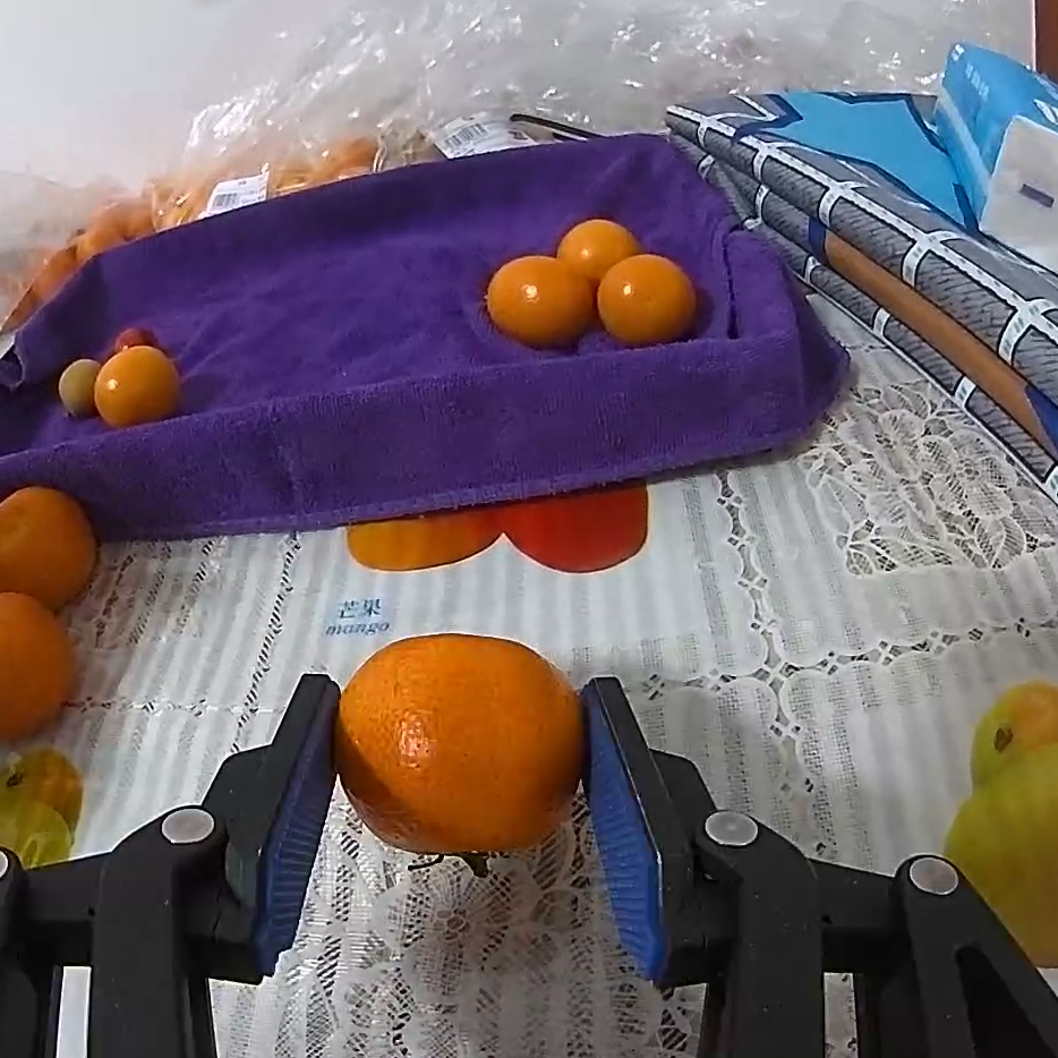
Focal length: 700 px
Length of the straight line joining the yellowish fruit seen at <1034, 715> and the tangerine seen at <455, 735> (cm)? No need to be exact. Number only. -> 13
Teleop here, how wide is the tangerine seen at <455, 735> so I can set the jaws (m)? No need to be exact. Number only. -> 0.04
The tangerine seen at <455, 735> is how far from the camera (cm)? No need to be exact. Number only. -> 10
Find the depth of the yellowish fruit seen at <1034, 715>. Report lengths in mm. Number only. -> 110
